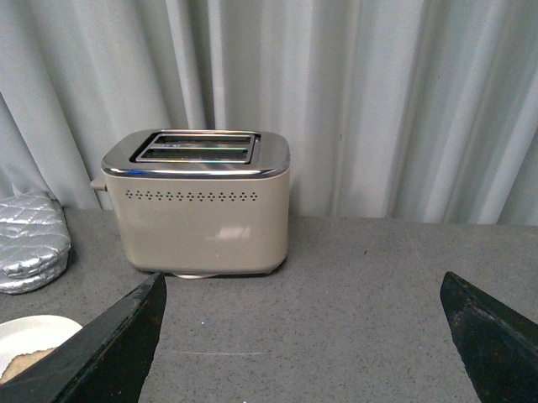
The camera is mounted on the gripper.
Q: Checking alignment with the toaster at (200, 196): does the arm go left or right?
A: left
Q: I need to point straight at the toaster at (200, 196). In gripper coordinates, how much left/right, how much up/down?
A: left 9.6 centimeters, then down 13.4 centimeters
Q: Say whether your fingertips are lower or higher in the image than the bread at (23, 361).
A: higher
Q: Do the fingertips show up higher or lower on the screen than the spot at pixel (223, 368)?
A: higher
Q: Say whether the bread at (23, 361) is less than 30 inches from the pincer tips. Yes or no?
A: yes
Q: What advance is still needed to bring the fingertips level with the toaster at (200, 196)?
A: about 29.8 centimeters
